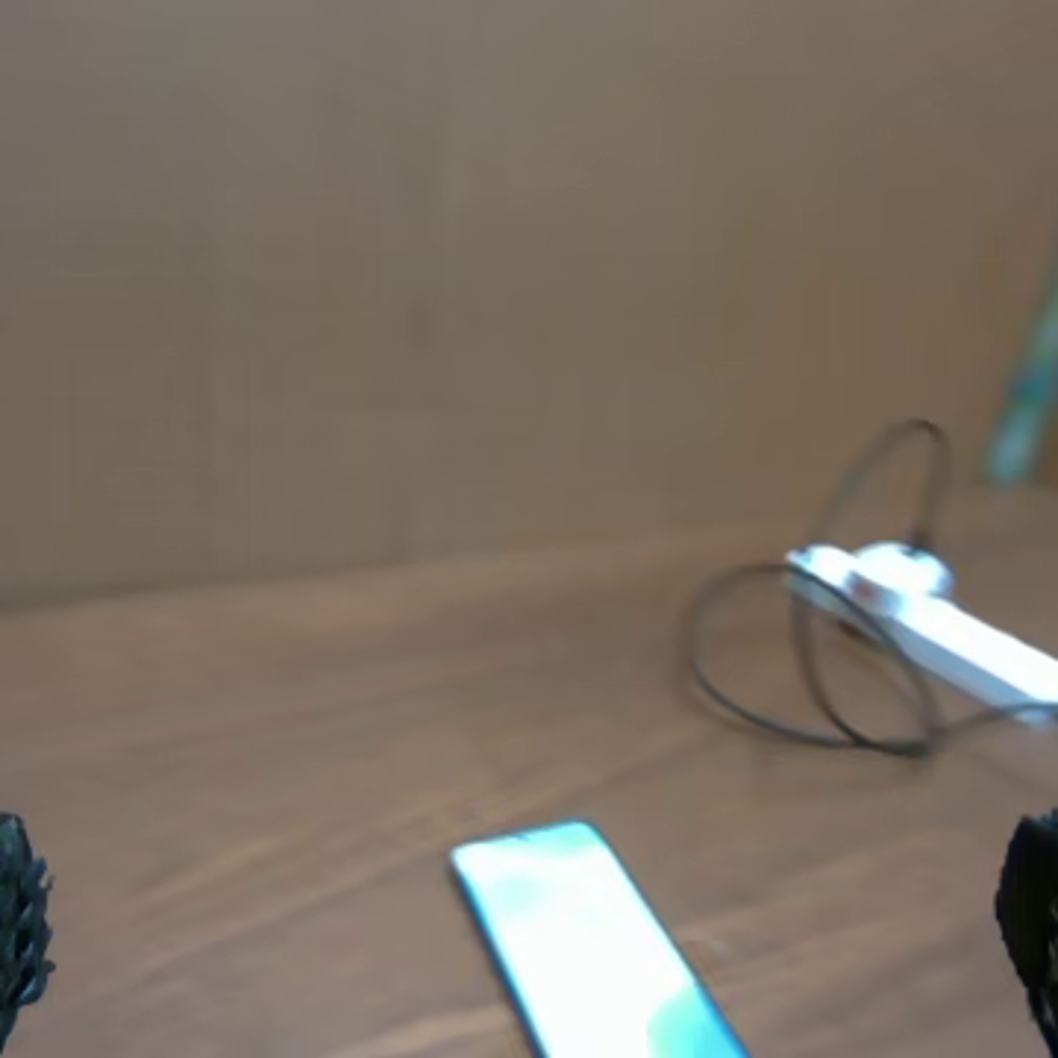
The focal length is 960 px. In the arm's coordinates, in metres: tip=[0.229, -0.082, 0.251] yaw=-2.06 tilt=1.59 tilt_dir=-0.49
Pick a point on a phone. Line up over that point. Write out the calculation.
Phone: at (612, 997)
Where the gripper would land: below the image
Gap right in the image ≈ 0.075 m
Gap up in the image ≈ 0.197 m
Image right, in the arm's axes = (cos(yaw), sin(yaw)) = (cos(-2.06), sin(-2.06)) = (-0.470, -0.883)
Image up, in the arm's axes = (-sin(yaw), cos(yaw)) = (0.883, -0.470)
Move = gap right * image right + gap up * image up = 0.075 * (-0.470, -0.883) + 0.197 * (0.883, -0.470) = (0.139, -0.159) m
New position = tip + move = (0.229, -0.082) + (0.139, -0.159) = (0.368, -0.241) m
Length of the move = sqrt(0.139^2 + (-0.159)^2) = 0.211 m
Lined up already (within 0.02 m)? 0.211 >= 0.02, so no
